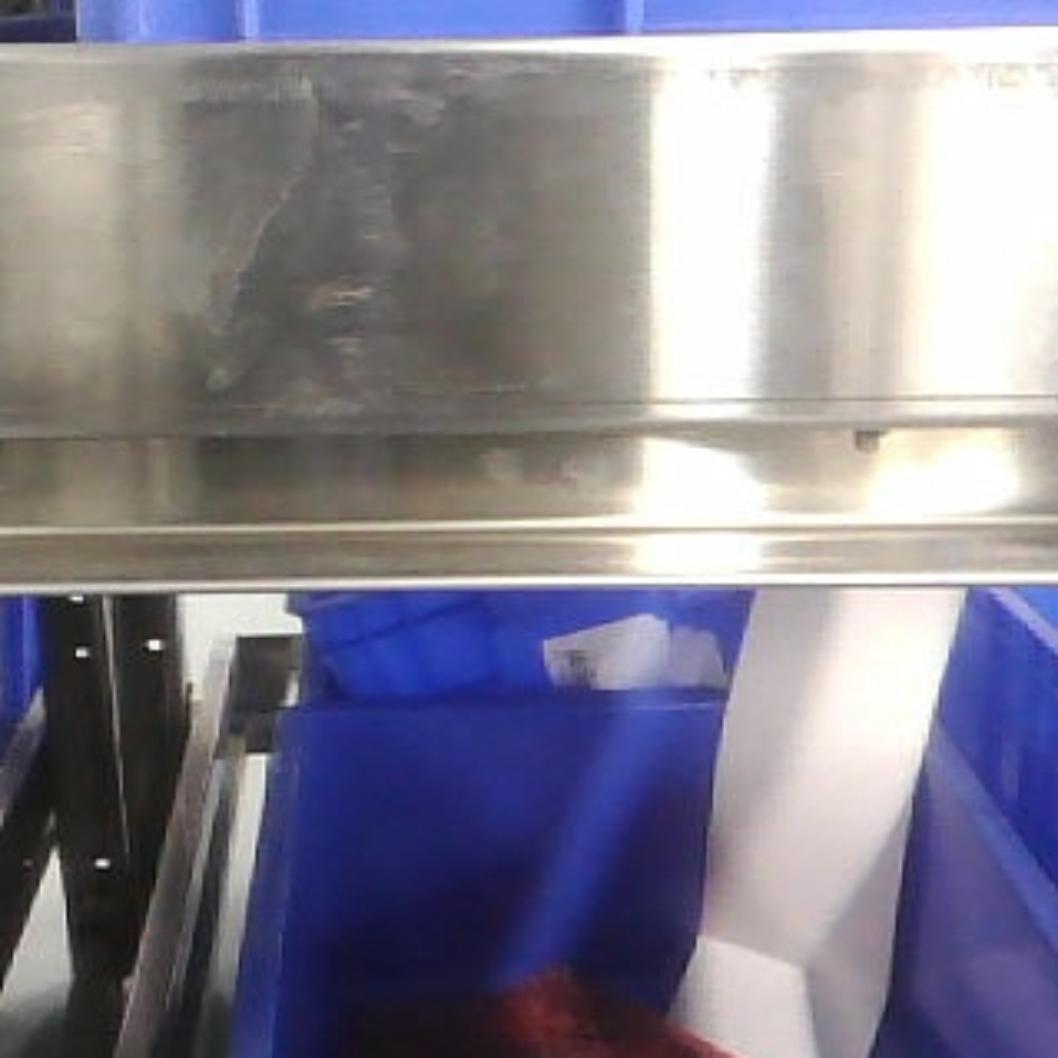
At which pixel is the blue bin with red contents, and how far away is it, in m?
(376, 850), 0.920 m
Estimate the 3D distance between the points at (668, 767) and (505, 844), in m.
0.101
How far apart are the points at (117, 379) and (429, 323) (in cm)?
5.7
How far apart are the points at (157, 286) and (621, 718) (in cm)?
65.9
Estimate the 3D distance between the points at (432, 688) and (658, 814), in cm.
14.6
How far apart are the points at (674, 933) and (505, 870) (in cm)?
10.7
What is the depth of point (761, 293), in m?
0.285
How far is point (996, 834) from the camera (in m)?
0.765
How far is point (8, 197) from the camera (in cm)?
28.3
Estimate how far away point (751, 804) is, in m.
0.889
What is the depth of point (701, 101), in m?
0.279
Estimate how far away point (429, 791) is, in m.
0.912
